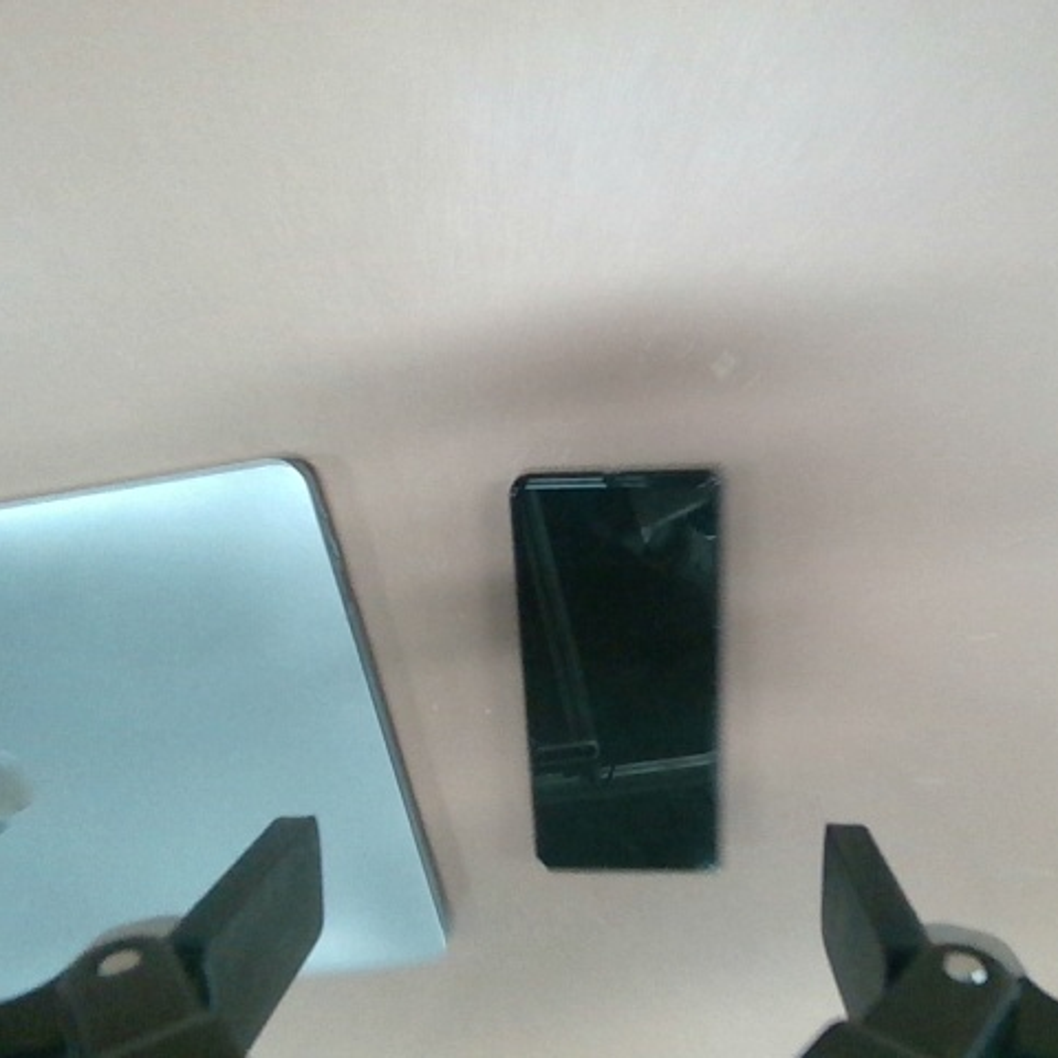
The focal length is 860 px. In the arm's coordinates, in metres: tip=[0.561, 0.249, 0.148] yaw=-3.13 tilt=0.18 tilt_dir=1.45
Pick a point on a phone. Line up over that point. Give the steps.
Phone: at (616, 549)
Spot straight below the gripper: (612, 588)
Error right in the picture ≈ 0.001 m
Error up in the picture ≈ 0.014 m
Picture right, in the arm's axes = (cos(yaw), sin(yaw)) = (cos(-3.13), sin(-3.13)) = (-1.000, -0.012)
Picture up, in the arm's axes = (-sin(yaw), cos(yaw)) = (0.012, -1.000)
Move = error right × picture right + error up × picture up = 0.001 × (-1.000, -0.012) + 0.014 × (0.012, -1.000) = (-0.001, -0.014) m
New position = tip + move = (0.561, 0.249) + (-0.001, -0.014) = (0.560, 0.235) m
Distance to move = √((-0.001)² + (-0.014)²) = 0.014 m
Lined up before moving (within 0.02 m)? 0.014 < 0.02, so yes
